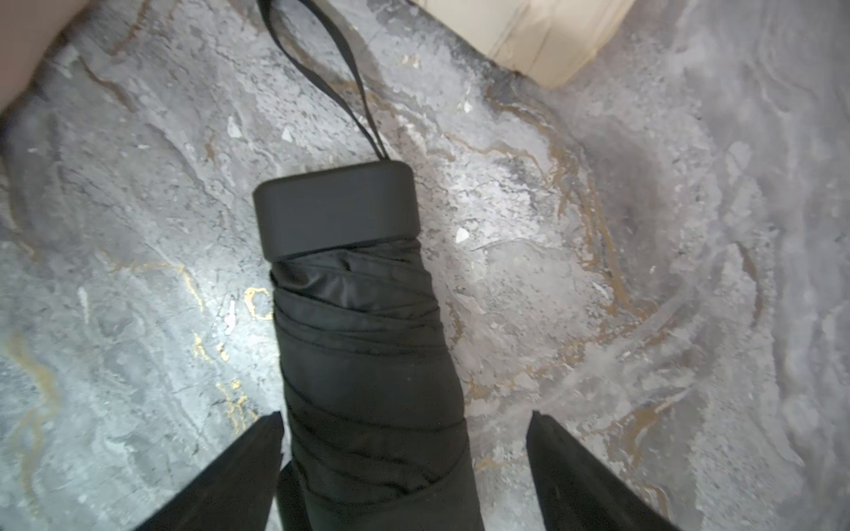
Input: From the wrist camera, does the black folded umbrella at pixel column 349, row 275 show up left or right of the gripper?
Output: Left
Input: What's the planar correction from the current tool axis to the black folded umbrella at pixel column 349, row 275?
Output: 0.8 inches left, 1.7 inches up
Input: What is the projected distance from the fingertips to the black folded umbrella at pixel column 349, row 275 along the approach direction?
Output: 0.8 inches
